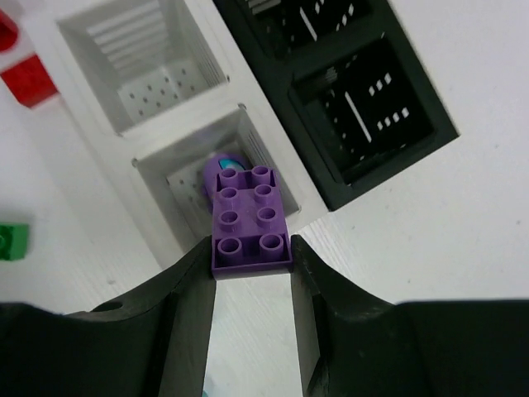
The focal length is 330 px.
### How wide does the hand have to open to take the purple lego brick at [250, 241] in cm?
About 3.0 centimetres

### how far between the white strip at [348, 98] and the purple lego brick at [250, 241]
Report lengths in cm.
About 22.0 centimetres

